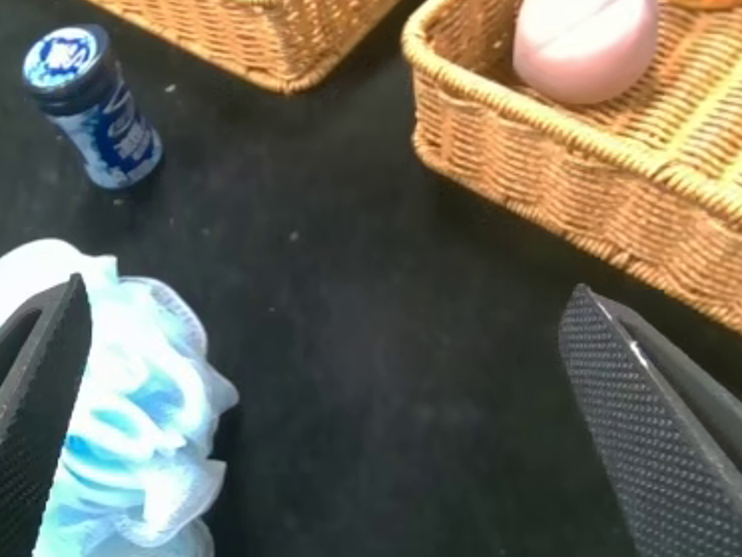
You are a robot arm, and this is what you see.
Pushing the pouf to the bottle moves it, in depth from the camera, farther
In image terms, the vertical direction the bottle must move to reach the pouf is down.
to get centred horizontally in the frame, the pouf needs to go right.
